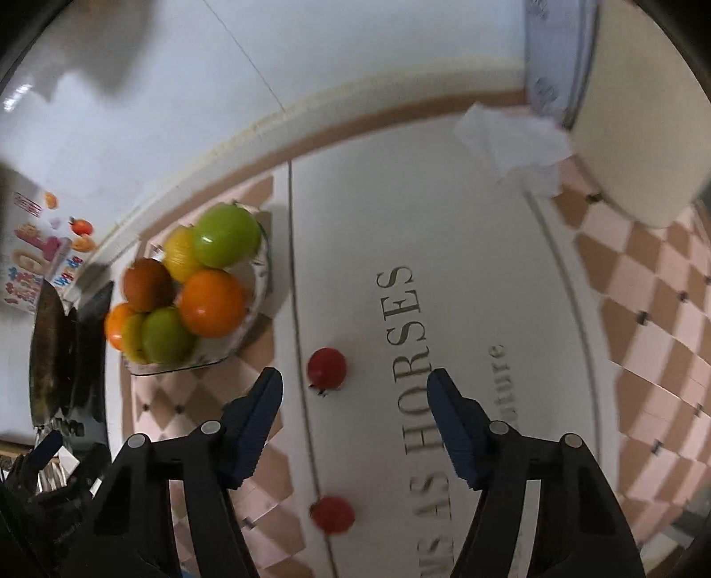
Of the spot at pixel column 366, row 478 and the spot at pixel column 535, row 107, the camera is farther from the spot at pixel column 535, row 107.
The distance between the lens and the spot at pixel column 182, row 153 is 279 millimeters.
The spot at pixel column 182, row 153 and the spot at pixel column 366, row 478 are 421 millimeters apart.
